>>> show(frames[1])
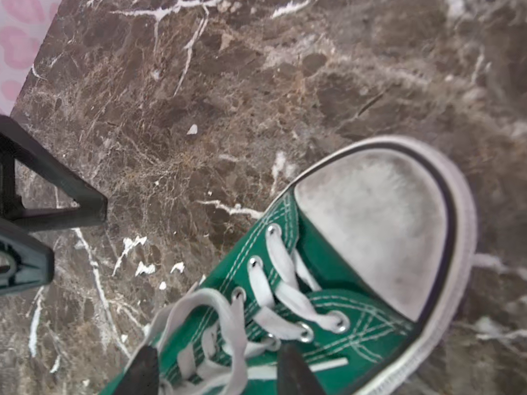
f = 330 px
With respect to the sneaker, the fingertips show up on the left side of the frame.
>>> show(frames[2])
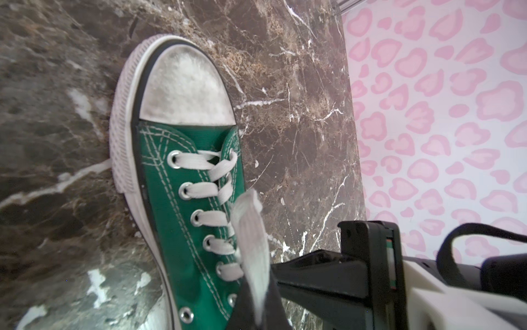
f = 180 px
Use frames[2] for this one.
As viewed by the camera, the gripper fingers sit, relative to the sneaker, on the right.
